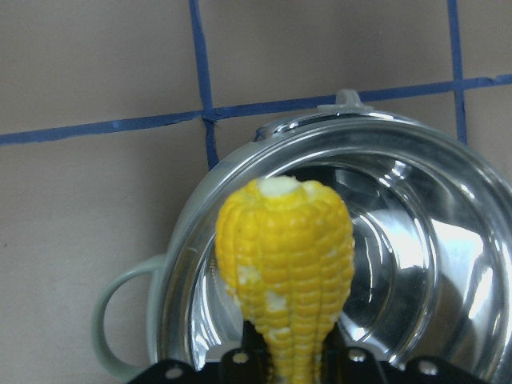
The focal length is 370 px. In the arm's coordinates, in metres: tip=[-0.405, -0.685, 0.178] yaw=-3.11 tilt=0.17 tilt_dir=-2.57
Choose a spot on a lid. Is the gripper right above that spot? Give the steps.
Lid: at (429, 206)
Where the gripper would land: (286, 326)
Gap right in the image ≈ 0.125 m
Gap up in the image ≈ 0.043 m
Image right, in the arm's axes = (cos(yaw), sin(yaw)) = (cos(-3.11), sin(-3.11)) = (-1.000, -0.032)
Image up, in the arm's axes = (-sin(yaw), cos(yaw)) = (0.032, -1.000)
Move = gap right * image right + gap up * image up = 0.125 * (-1.000, -0.032) + 0.043 * (0.032, -1.000) = (-0.124, -0.047) m
Target = tip + move = (-0.405, -0.685) + (-0.124, -0.047) = (-0.529, -0.732) m
Length of the move = sqrt((-0.124)^2 + (-0.047)^2) = 0.133 m
Lined up (within 0.02 m)? 0.133 >= 0.02, so no
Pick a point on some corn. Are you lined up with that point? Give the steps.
Corn: at (285, 240)
Where the gripper would land: (286, 326)
Gap right in the image ≈ -0.008 m
Gap up in the image ≈ 0.043 m
Image right, in the arm's axes = (cos(yaw), sin(yaw)) = (cos(-3.11), sin(-3.11)) = (-1.000, -0.032)
Image up, in the arm's axes = (-sin(yaw), cos(yaw)) = (0.032, -1.000)
Move = gap right * image right + gap up * image up = -0.008 * (-1.000, -0.032) + 0.043 * (0.032, -1.000) = (0.009, -0.043) m
Target = tip + move = (-0.405, -0.685) + (0.009, -0.043) = (-0.396, -0.728) m
Length of the move = sqrt(0.009^2 + (-0.043)^2) = 0.044 m
Lined up (within 0.02 m)? 0.044 >= 0.02, so no
